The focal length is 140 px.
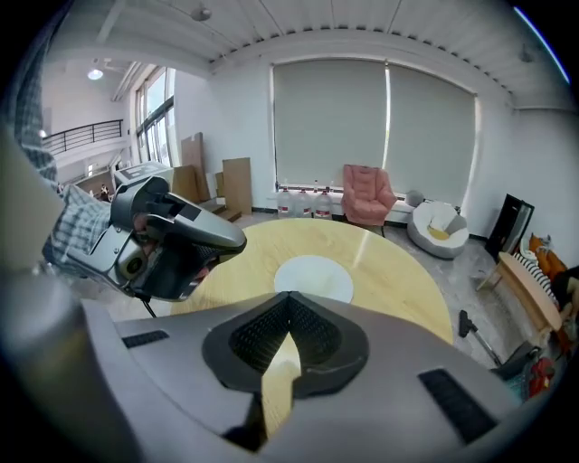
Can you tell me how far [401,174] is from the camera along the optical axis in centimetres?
164.2

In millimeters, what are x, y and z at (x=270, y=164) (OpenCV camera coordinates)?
(-306, -992, 2069)

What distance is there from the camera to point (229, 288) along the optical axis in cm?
23.7

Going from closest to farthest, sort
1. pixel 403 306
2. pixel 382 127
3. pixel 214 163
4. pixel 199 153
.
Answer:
pixel 403 306, pixel 382 127, pixel 199 153, pixel 214 163

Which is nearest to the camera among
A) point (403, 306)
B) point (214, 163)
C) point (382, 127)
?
point (403, 306)

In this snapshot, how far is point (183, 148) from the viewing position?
2.078 metres

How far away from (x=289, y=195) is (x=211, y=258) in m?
1.914

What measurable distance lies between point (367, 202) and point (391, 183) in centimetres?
66.5

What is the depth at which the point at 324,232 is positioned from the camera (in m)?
0.433

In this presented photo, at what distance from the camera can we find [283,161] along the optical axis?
207.1 cm

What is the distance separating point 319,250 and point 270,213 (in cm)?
212.4

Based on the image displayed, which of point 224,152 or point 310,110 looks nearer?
point 310,110

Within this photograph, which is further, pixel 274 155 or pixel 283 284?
pixel 274 155

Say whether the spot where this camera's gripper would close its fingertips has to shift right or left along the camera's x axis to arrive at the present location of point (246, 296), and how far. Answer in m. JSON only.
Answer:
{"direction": "left", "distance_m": 0.069}

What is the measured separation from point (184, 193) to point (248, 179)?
1140 millimetres

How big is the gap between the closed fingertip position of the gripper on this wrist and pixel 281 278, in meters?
0.165

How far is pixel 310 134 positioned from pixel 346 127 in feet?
1.744

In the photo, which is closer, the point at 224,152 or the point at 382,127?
the point at 382,127

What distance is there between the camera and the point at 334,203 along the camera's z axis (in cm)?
193.7

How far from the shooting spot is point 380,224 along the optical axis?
4.738 feet

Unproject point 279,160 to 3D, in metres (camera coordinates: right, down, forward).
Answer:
(-0.164, -1.060, 2.082)

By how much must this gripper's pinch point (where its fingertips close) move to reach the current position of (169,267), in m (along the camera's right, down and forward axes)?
(-0.136, -0.004, 0.023)

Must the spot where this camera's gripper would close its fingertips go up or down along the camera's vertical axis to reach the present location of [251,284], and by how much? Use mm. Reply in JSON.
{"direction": "down", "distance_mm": 59}

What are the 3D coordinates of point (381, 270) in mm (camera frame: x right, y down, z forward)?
(213, 103, 276)

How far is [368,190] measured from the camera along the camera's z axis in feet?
5.498

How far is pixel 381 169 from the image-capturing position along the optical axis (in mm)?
1636

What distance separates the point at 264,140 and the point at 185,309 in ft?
7.520
